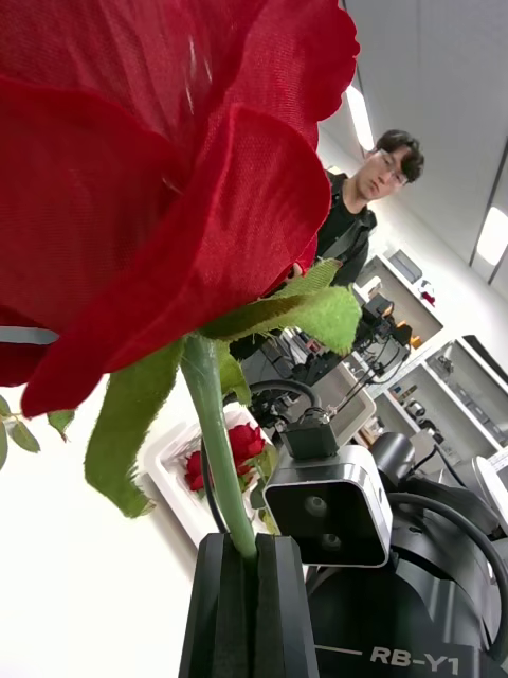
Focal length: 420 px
Question: Can you tell how far the spot at (460, 69) is from the camera?
Answer: Roughly 10.1 feet

Question: Tell which is farther away: the spot at (360, 617) or the spot at (475, 99).
Answer: The spot at (475, 99)

Question: Please determine how far apart the spot at (360, 617) and the spot at (329, 552) are.
Answer: Roughly 0.1 feet

Question: I want to know how far the spot at (329, 552) is from the camera.
Answer: Roughly 0.5 feet

Question: From the camera's point of view, is the spot at (477, 435) or the spot at (176, 642) farther away?
Answer: The spot at (477, 435)

Question: Camera distance of the spot at (373, 125)?
Answer: Roughly 15.5 feet

Question: How far do you reckon the spot at (477, 435) is from the spot at (460, 69)?
Answer: Roughly 12.2 feet

